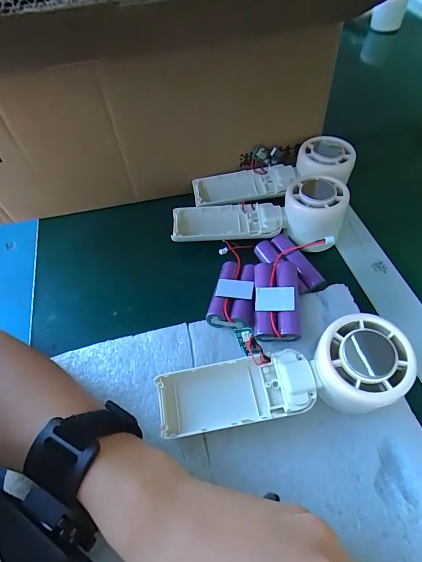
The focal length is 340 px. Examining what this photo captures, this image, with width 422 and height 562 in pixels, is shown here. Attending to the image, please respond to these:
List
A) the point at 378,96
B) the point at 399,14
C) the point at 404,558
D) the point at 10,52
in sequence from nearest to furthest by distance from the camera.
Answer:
the point at 404,558 < the point at 10,52 < the point at 399,14 < the point at 378,96

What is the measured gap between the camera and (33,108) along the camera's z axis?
274 millimetres

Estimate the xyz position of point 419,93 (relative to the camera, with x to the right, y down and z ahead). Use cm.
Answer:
(52.4, -47.1, 86.0)

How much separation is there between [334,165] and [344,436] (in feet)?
0.801

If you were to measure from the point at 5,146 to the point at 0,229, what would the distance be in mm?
1195

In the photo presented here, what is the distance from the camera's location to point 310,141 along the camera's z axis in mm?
358

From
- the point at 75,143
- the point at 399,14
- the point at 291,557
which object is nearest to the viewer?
the point at 291,557

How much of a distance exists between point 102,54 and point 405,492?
353 millimetres

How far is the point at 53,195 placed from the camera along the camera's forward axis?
0.361 meters

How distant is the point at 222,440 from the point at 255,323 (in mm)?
89

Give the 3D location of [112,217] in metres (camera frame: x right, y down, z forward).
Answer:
(-0.114, -0.074, 0.394)

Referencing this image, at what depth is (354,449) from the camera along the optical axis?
0.229m

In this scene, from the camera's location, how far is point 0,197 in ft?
1.142

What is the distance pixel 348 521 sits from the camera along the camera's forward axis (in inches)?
8.14

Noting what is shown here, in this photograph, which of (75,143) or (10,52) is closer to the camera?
(10,52)

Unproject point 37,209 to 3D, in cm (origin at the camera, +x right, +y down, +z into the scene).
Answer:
(-18.8, -7.8, 37.1)

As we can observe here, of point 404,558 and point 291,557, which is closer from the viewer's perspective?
point 291,557

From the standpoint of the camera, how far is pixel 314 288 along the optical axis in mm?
297

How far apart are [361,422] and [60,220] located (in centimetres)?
35.6

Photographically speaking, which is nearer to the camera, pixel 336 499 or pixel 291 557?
pixel 291 557

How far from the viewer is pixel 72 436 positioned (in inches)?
7.12

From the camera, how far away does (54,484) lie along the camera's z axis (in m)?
0.181

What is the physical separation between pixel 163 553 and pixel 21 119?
315mm
